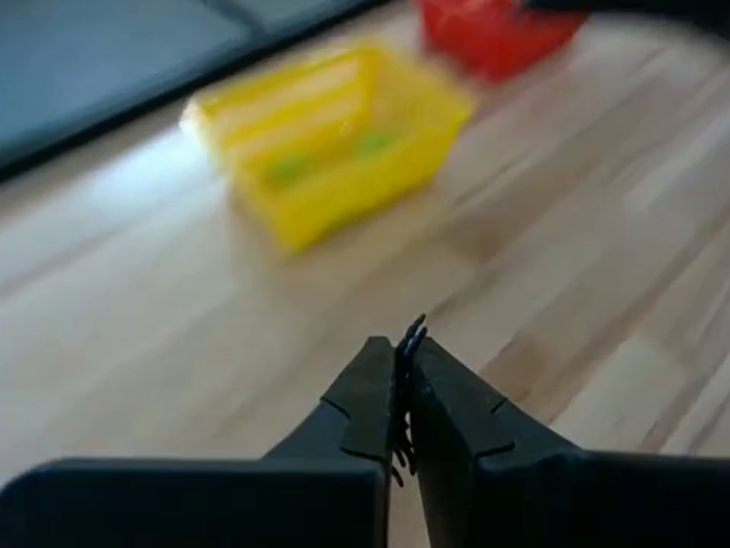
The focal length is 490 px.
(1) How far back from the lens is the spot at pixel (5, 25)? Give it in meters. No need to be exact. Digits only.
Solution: 2.09
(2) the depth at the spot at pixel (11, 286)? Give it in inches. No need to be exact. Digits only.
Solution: 12
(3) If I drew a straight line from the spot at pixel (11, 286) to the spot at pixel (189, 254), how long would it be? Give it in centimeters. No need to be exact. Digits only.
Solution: 11
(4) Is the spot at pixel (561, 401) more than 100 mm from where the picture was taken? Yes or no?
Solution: Yes.
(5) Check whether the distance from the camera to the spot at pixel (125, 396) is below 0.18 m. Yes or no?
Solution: No.
